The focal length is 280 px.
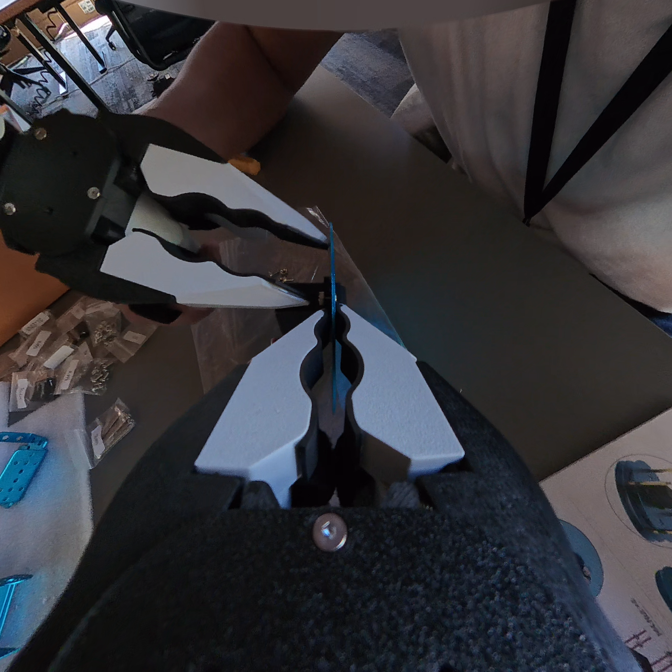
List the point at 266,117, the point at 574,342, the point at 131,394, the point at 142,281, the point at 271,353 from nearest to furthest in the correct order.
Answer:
the point at 271,353 < the point at 142,281 < the point at 574,342 < the point at 131,394 < the point at 266,117

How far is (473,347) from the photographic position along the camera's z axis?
21.6 centimetres

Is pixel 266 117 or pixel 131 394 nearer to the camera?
pixel 131 394

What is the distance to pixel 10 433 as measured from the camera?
10.06 inches

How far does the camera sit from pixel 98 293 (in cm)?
13.8

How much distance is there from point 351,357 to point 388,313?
5.79 inches

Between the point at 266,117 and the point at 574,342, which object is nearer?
the point at 574,342

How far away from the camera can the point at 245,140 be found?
35.4cm

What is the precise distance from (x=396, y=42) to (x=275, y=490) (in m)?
2.536

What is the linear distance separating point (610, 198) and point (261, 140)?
1.280ft

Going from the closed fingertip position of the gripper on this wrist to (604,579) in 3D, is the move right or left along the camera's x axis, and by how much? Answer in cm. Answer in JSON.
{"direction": "right", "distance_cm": 14.5}

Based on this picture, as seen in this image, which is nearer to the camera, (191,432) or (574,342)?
(191,432)

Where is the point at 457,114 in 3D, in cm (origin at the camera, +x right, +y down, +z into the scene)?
(11.8, -21.6, 27.5)

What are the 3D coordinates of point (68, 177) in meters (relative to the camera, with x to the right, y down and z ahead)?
(-0.131, -0.077, 0.138)

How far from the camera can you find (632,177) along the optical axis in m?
0.200

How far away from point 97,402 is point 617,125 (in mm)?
467

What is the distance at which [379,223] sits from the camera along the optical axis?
0.934 ft

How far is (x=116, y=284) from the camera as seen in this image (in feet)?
0.452

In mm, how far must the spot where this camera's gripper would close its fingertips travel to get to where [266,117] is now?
344

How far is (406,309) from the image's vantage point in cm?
24.1

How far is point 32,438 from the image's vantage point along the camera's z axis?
267 millimetres

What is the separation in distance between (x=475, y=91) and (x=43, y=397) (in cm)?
50.1

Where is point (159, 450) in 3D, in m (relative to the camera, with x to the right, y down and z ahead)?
(-0.042, 0.027, 0.067)

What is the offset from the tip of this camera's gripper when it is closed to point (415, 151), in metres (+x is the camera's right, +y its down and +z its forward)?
(0.088, -0.191, 0.161)

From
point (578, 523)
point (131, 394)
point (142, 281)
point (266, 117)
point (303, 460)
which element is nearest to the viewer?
point (303, 460)

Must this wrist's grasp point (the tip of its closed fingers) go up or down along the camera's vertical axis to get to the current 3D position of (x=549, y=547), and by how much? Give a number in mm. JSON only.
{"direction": "down", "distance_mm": 53}

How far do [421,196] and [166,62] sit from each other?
2.250 meters
